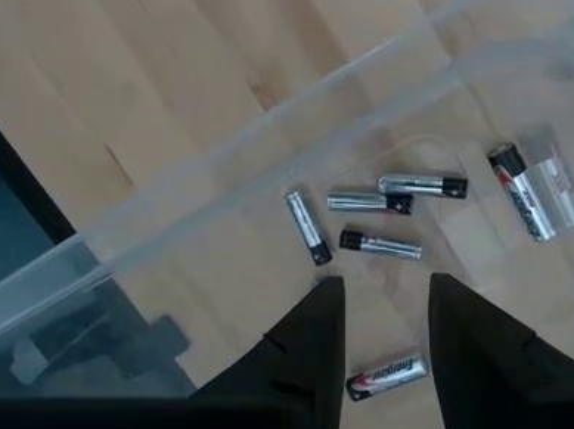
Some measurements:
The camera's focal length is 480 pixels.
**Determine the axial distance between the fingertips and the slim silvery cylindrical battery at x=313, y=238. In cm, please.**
About 14.2 cm, forward only.

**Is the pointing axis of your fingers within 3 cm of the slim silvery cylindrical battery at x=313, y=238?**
No.

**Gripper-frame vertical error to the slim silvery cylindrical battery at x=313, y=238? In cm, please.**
The gripper should go 5.0 cm down.

